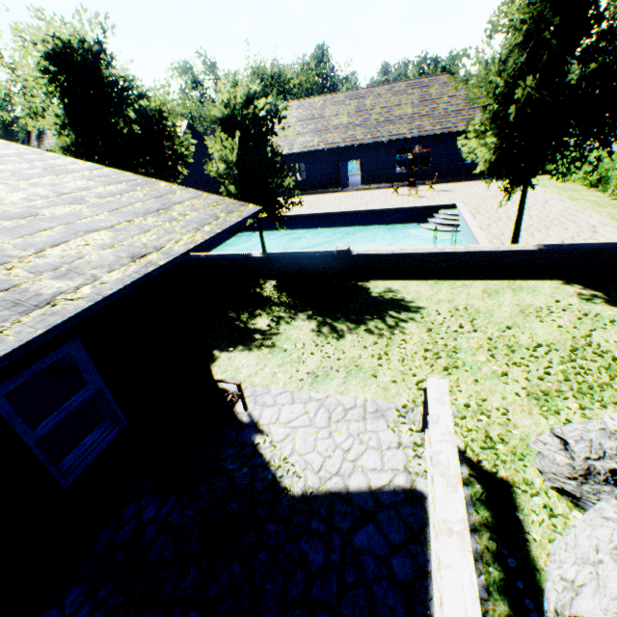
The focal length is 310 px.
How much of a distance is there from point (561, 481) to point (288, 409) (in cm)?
409

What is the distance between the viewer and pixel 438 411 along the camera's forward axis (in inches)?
159

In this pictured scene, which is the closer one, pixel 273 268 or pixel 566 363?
pixel 566 363

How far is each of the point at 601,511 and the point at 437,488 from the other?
153cm

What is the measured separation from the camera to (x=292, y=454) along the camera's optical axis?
4988 millimetres

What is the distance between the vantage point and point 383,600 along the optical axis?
327 centimetres

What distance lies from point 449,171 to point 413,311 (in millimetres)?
22810

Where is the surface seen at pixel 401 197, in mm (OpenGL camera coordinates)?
(6573, 7867, -21797)

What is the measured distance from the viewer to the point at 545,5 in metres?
6.96

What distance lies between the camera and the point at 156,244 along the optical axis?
11.4 feet

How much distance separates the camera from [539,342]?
6605 mm

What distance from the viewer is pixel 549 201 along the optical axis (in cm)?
1617

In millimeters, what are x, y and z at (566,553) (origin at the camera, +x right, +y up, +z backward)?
(2523, -2400, -3018)

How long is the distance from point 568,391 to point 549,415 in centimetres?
78

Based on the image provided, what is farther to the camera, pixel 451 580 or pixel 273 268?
pixel 273 268

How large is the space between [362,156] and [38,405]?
27.6m

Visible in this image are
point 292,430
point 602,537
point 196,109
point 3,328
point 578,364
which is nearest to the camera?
point 3,328

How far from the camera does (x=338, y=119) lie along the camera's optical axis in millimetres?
28141

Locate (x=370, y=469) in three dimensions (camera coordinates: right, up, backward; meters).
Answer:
(0.93, -2.40, -4.61)

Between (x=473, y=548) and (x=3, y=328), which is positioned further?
(x=473, y=548)

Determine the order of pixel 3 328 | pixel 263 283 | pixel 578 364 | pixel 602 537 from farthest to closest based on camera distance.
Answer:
pixel 263 283 → pixel 578 364 → pixel 602 537 → pixel 3 328

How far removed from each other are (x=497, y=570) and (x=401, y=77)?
6706cm

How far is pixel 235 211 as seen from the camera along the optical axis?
485cm
